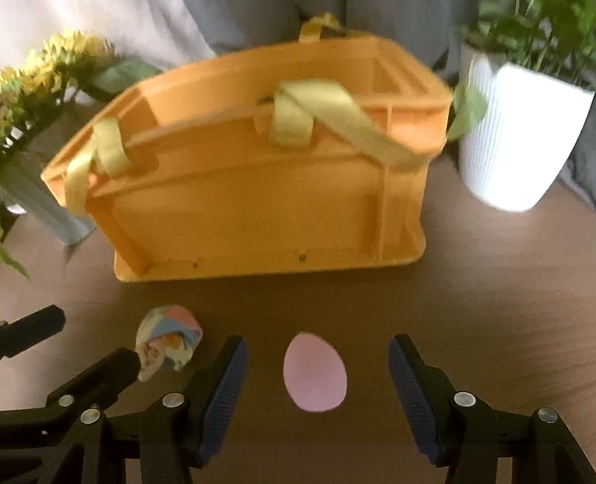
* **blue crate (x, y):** Blue crate not visible.
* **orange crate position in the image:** 258,197
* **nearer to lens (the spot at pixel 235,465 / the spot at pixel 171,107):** The spot at pixel 235,465.
